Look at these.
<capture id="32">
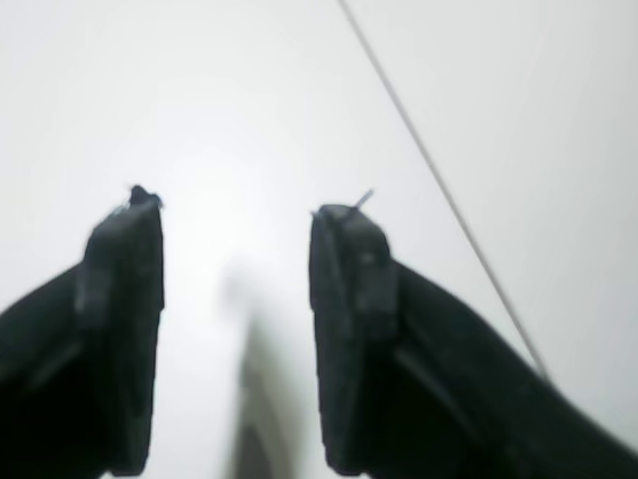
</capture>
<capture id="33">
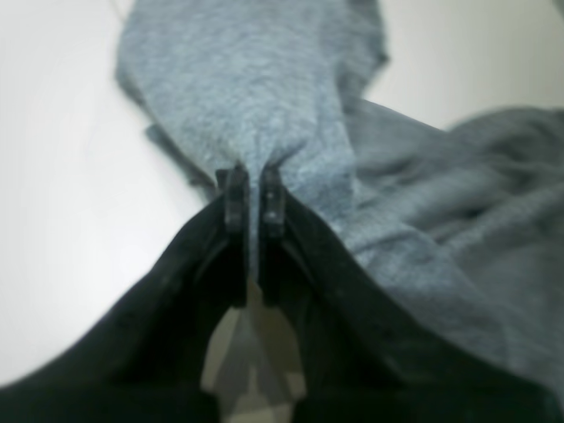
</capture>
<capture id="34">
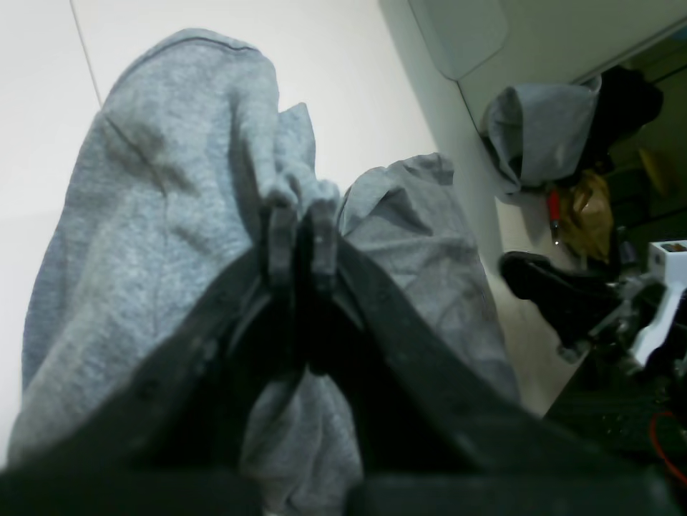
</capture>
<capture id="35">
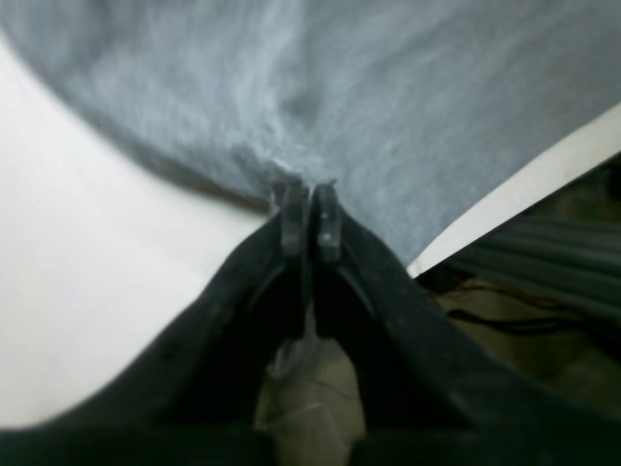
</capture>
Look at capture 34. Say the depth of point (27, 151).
0.195 meters.
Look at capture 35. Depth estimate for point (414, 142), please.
0.179 meters.
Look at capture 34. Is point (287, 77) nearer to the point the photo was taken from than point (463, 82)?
Yes.
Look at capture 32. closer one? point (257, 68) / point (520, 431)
Point (520, 431).
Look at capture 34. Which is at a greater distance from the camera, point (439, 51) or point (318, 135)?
Point (439, 51).
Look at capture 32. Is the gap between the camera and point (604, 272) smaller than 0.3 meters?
Yes.
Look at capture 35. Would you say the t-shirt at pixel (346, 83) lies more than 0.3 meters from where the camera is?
No.
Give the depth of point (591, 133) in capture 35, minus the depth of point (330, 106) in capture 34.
-0.164 meters.
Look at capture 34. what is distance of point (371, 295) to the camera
0.082 meters.
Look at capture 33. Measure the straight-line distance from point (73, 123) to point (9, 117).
0.037 meters.
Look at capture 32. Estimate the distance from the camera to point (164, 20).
0.182 meters.
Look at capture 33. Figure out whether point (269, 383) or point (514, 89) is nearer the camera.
Point (269, 383).
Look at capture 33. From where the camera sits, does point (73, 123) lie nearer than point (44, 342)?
No.
